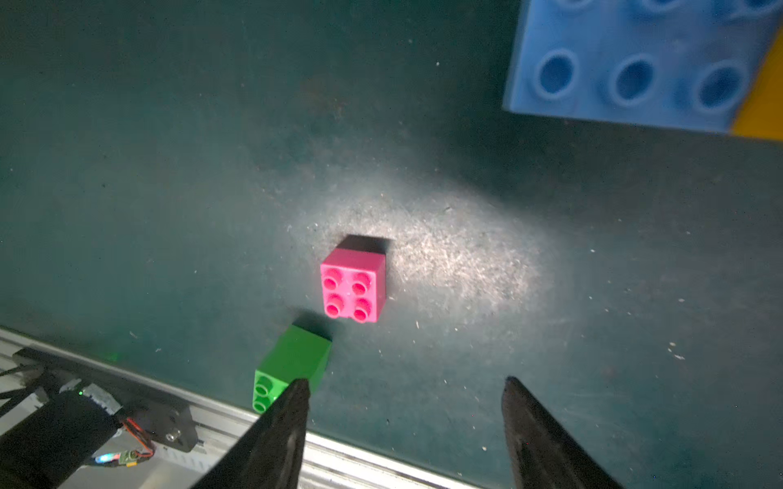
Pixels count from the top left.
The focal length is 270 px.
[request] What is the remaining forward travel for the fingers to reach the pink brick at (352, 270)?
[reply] About 2.4 inches, forward only.
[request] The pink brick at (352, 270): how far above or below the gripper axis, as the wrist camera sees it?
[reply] Around 0.4 inches up, I think.
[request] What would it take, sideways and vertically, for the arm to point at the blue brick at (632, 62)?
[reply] Move 2.0 inches right and 3.7 inches up.
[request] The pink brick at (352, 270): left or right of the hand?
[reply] That's left.
